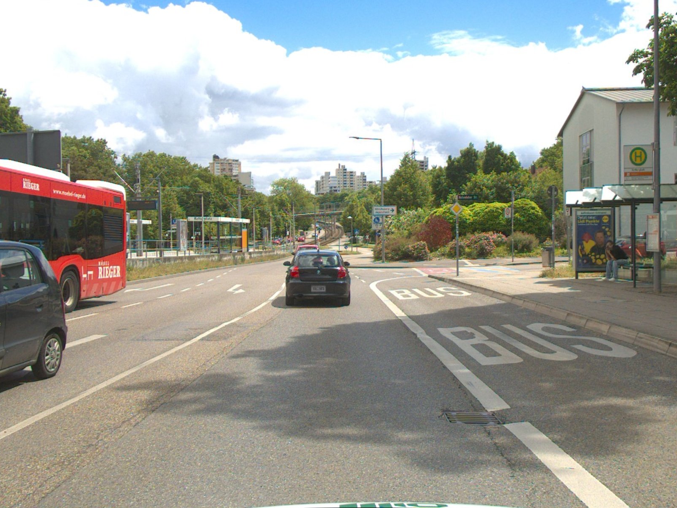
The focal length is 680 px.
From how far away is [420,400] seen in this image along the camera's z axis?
6939 millimetres

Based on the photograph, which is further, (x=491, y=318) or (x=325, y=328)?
(x=491, y=318)

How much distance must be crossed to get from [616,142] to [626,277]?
34817 mm

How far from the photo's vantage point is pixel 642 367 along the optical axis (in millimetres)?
8178

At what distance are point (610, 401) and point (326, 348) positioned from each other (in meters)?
4.66

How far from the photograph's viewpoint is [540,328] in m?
12.0

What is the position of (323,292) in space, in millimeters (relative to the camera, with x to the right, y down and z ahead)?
(-371, 906, 16976)

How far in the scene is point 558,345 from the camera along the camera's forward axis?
33.2 feet

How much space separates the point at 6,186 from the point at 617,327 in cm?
1094

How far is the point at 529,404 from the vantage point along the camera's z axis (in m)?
6.78

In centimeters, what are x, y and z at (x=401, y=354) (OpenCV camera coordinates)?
(91, 138, 978)

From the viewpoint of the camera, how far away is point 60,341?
8.17m

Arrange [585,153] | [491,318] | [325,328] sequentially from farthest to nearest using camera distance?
1. [585,153]
2. [491,318]
3. [325,328]

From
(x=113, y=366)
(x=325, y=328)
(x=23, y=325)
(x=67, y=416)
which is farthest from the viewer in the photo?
(x=325, y=328)

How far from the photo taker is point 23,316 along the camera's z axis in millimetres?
7283

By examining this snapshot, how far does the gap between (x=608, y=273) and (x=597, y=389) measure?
608 inches

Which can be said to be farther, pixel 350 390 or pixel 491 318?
pixel 491 318

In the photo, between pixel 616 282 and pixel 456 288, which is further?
pixel 456 288

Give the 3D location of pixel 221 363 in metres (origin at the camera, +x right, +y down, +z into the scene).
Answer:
(-1.53, 1.37, 8.97)

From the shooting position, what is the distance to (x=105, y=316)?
14.9m

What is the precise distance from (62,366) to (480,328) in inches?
284

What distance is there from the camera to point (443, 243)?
48.3 meters

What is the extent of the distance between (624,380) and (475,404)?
192cm
